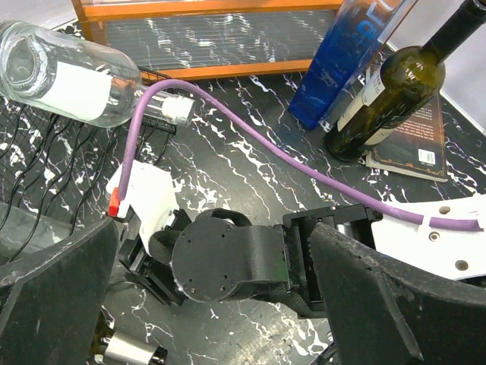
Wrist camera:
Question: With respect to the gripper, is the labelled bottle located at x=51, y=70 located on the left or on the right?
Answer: left

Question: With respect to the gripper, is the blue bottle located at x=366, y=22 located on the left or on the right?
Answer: right

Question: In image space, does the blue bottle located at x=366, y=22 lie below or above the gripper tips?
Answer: Above.

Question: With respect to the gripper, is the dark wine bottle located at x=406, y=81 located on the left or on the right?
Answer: right

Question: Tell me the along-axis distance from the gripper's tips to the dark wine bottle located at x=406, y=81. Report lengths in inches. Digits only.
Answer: 10.2

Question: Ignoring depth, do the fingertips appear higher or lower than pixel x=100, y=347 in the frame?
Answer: Higher.

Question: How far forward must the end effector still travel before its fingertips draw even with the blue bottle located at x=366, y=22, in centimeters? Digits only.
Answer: 30.8

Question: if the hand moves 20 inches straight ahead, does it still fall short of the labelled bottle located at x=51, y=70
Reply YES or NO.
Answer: NO.

